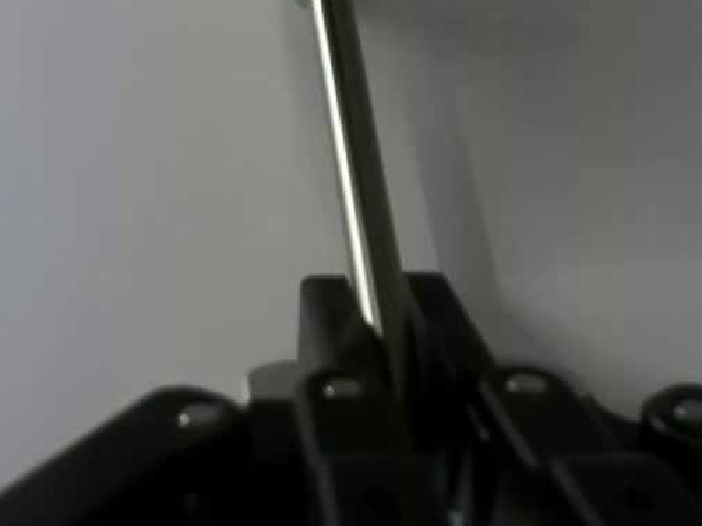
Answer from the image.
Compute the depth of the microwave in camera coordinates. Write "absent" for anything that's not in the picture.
absent
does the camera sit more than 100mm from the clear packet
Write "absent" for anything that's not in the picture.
absent
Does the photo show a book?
No
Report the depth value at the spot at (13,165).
Around 184mm
